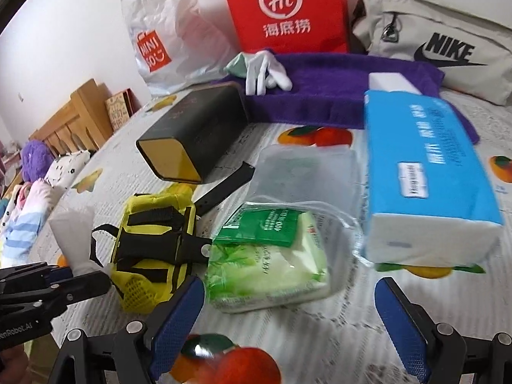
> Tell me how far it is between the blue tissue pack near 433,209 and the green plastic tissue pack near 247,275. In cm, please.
~10.8 cm
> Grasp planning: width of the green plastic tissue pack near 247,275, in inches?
~2.8 in
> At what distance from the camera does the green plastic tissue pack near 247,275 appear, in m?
~0.131 m
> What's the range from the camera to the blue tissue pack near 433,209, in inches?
~4.2 in
